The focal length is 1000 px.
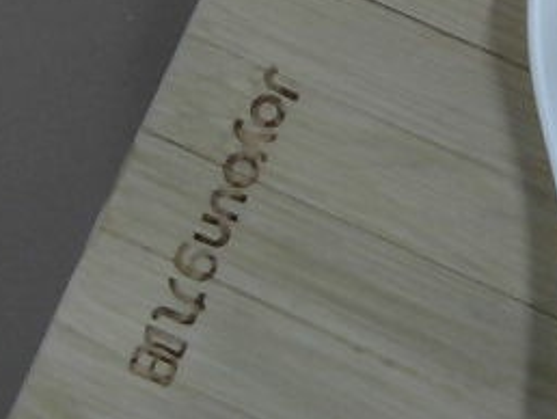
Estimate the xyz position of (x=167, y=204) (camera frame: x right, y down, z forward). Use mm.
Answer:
(-23, -1, 217)

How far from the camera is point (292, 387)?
21.5cm

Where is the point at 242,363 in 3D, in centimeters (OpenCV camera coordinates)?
(-0.7, 3.2, 21.6)

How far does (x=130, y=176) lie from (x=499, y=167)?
0.08 metres

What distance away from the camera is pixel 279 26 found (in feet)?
0.69

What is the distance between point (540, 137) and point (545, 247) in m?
0.02

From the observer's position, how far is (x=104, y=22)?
232 millimetres

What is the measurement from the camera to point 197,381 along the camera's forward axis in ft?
0.71

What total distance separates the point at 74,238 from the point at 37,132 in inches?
1.00

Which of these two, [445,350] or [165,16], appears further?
[165,16]

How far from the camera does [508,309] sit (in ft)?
0.67

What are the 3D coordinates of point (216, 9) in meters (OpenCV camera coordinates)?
(-0.013, -0.042, 0.212)

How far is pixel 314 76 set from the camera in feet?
0.69

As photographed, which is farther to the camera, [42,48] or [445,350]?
[42,48]

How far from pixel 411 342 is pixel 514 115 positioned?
0.05m

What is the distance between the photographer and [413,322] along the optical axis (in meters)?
0.21

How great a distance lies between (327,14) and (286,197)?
4.0cm

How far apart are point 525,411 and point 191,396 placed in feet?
0.23

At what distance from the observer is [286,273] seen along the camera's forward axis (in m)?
0.21

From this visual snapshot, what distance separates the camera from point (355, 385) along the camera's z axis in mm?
212
